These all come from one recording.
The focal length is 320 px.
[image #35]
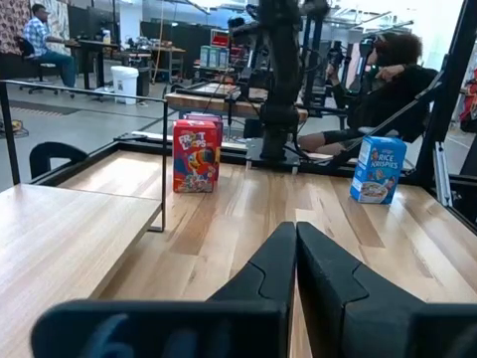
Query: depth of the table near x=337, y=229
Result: Approximately 19.8 inches.
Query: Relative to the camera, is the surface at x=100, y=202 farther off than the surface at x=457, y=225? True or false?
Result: false
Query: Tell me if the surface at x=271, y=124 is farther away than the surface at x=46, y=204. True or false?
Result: true
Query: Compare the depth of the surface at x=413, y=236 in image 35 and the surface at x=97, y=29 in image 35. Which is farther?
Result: The surface at x=97, y=29 in image 35 is further.
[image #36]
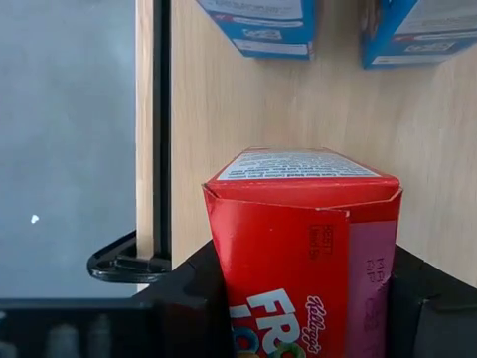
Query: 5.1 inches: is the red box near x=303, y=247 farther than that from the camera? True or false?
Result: false
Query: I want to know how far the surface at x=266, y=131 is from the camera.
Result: Depth: 8.2 inches.
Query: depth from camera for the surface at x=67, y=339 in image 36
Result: The camera is 1.5 inches from the surface at x=67, y=339 in image 36.
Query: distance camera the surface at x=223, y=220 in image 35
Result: I'd estimate 20.0 inches.
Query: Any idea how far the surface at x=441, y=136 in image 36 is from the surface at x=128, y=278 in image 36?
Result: My estimate is 8.9 inches.
